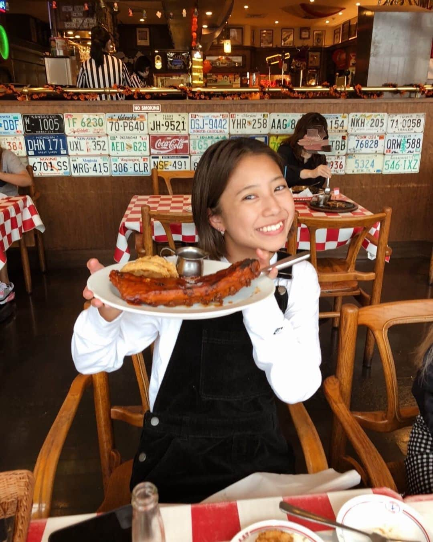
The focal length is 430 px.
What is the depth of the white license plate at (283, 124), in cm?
466.8
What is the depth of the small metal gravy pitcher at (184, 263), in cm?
122.0
